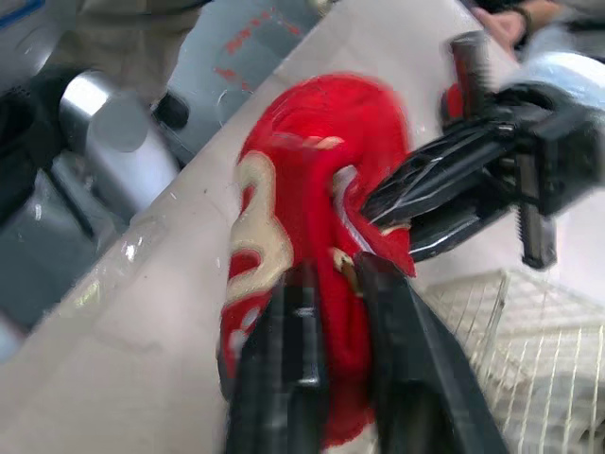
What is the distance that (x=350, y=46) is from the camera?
377 millimetres

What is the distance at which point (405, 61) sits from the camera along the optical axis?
40.8cm

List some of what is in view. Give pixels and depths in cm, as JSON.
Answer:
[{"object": "heel collar", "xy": [343, 247], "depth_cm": 9.9}]

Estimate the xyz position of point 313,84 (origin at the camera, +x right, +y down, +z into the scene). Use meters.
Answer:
(0.005, -0.055, 0.139)

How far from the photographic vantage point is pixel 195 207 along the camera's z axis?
25.6cm

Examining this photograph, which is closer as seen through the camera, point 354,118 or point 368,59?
point 354,118

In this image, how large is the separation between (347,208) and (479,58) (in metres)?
0.119

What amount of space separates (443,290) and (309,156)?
0.803 ft

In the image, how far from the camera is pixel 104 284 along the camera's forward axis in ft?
0.720

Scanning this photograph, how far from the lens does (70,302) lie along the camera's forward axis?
0.686ft

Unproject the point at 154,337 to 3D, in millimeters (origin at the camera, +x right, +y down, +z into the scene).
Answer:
(-87, 64, 223)

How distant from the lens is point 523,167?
139mm

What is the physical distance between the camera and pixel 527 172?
138 mm

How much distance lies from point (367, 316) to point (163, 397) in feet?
0.614

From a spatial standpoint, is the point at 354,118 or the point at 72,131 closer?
the point at 354,118

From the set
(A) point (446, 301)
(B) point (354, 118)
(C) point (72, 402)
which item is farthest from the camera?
(A) point (446, 301)

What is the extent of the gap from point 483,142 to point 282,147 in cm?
7.8

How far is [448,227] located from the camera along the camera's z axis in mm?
153
